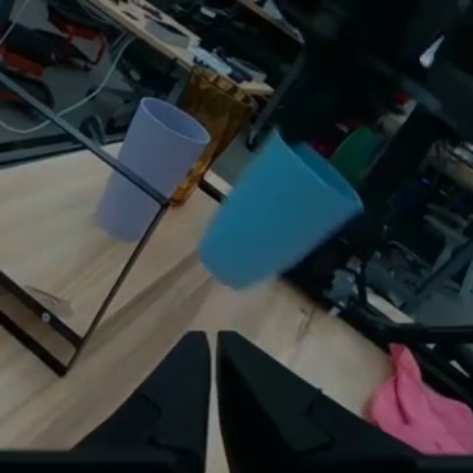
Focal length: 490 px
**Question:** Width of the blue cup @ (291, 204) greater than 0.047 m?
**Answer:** Yes

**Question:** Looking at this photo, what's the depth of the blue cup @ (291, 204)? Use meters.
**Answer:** About 0.312 m

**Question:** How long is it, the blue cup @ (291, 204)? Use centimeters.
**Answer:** About 11.8 cm

